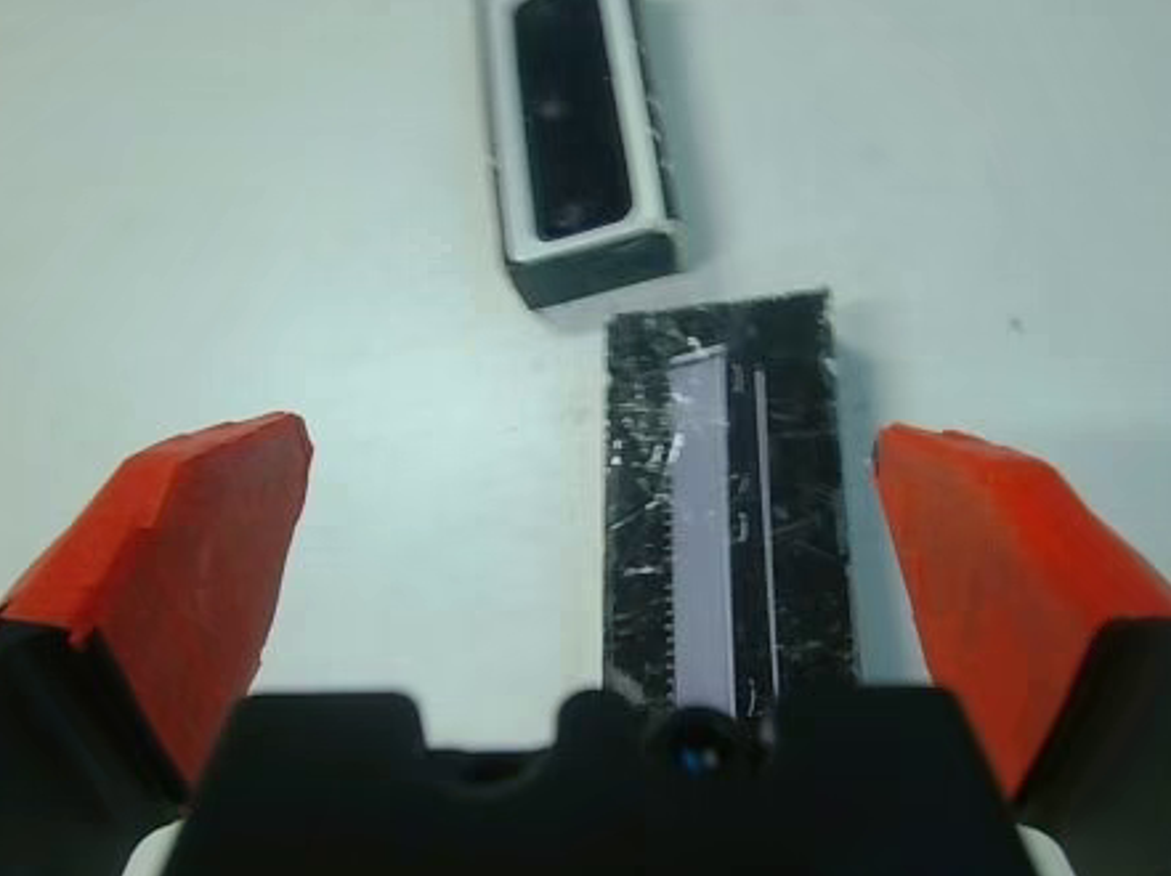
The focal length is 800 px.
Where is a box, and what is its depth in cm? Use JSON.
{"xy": [572, 112], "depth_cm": 21.9}
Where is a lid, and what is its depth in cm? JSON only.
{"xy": [723, 500], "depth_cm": 18.1}
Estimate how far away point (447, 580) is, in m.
0.219
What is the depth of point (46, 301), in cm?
30.2
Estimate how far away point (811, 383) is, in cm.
18.1
